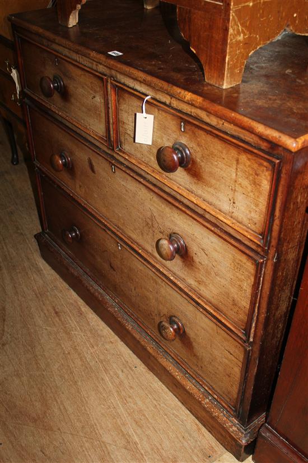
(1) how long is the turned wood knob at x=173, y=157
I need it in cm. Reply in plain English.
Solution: The span of the turned wood knob at x=173, y=157 along its longest direction is 7 cm.
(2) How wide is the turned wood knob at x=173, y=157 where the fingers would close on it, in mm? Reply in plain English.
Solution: The real width of the turned wood knob at x=173, y=157 is roughly 49 mm.
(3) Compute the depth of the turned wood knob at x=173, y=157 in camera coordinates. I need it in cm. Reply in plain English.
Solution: The turned wood knob at x=173, y=157 appears at a camera distance of 159 cm.
